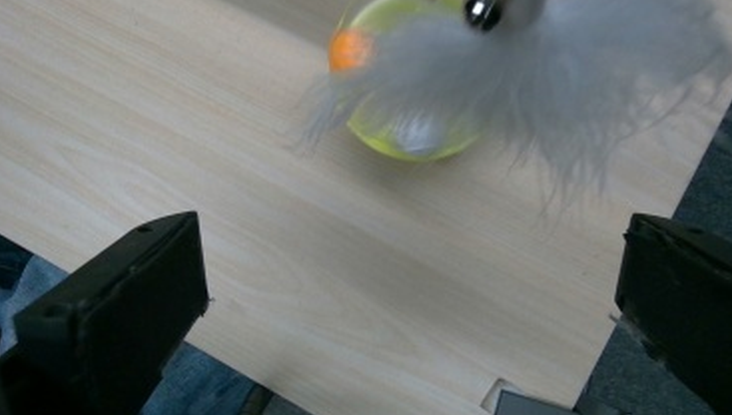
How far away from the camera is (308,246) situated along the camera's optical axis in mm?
254

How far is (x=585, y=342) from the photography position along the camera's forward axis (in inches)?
9.47

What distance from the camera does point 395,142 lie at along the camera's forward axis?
0.735ft

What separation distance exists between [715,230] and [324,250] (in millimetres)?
902

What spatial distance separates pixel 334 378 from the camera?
25.2 cm

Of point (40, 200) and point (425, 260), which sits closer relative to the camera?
point (425, 260)

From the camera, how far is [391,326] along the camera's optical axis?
250 millimetres

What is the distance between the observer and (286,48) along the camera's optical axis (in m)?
0.257

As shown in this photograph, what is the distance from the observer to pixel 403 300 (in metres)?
0.249

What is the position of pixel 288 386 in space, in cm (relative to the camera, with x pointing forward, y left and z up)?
(25.5, 4.5, -10.4)

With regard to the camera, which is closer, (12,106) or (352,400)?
(352,400)

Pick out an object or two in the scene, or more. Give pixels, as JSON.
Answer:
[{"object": "orange ball", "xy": [350, 50]}, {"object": "grey feather tuft", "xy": [549, 88]}, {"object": "small metal bell", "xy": [485, 10]}]

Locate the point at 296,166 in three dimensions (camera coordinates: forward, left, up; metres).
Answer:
(0.255, 0.041, 0.024)

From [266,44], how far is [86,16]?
4.63 inches

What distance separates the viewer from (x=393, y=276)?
9.83 inches

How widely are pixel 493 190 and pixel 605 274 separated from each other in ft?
0.253

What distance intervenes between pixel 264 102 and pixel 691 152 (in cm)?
24.4
